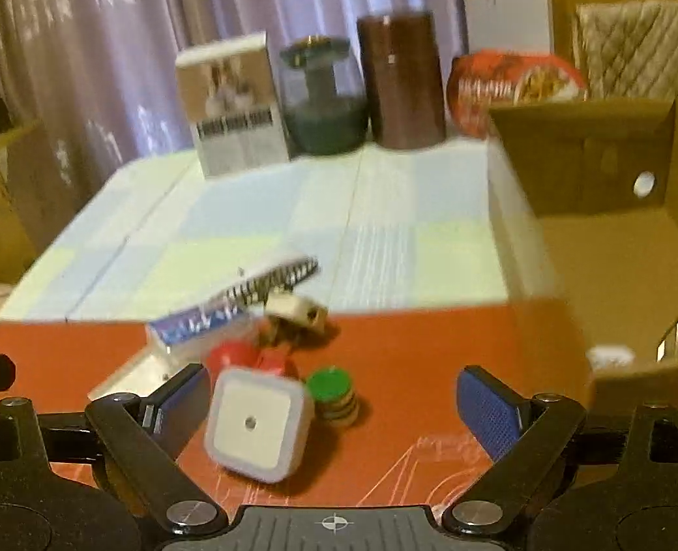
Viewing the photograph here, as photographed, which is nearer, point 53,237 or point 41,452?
point 41,452

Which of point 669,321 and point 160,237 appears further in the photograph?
point 160,237

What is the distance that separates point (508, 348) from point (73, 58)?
70.84 inches

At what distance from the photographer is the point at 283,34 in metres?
1.47

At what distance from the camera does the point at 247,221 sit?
58.9cm

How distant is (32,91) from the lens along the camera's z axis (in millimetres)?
1572

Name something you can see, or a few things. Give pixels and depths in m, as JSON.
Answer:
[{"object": "white square box", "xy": [257, 426], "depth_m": 0.290}]

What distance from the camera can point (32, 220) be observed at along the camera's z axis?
1.13m

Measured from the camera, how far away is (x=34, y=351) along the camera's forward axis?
448 mm

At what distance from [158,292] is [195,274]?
45 mm

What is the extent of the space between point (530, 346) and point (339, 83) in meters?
0.50

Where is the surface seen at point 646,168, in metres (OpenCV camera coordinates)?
(0.326, -0.110, 0.434)

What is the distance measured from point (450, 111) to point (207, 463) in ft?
1.91

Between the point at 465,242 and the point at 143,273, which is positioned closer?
the point at 465,242

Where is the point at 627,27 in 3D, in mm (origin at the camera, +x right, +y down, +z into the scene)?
(446, -375, 581)

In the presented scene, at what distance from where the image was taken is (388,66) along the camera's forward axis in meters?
0.62

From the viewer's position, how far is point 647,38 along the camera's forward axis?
586 mm

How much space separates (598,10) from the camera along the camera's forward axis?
22.95 inches
